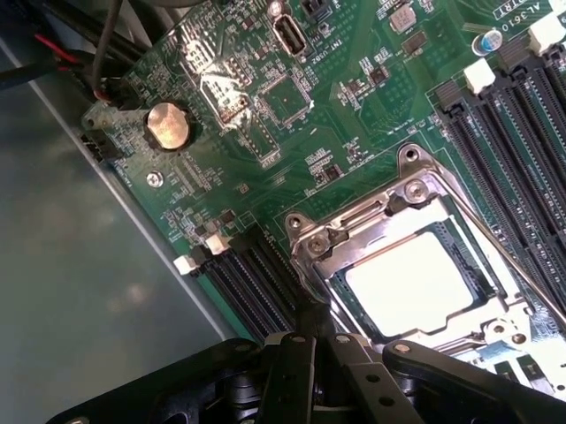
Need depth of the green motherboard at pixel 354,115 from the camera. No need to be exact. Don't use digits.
fourteen centimetres
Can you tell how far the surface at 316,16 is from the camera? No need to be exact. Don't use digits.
thirteen centimetres
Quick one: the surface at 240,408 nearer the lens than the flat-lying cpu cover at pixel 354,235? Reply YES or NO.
YES
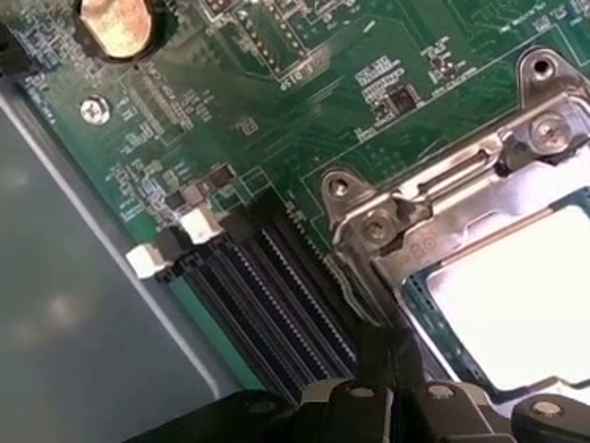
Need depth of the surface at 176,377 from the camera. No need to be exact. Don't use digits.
eighteen centimetres
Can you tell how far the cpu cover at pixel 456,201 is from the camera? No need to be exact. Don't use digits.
fourteen centimetres
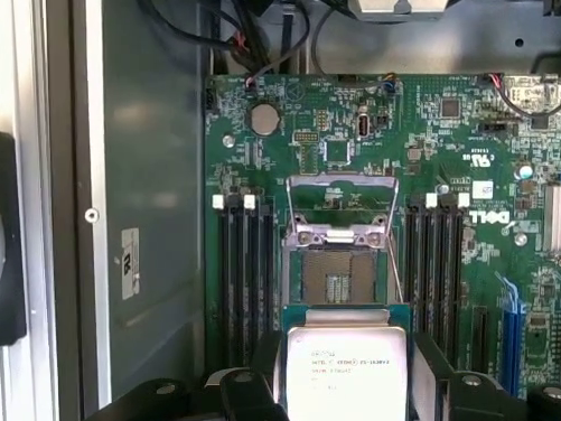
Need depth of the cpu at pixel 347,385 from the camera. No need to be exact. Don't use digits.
thirteen centimetres
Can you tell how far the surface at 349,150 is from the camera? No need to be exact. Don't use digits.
twenty-nine centimetres
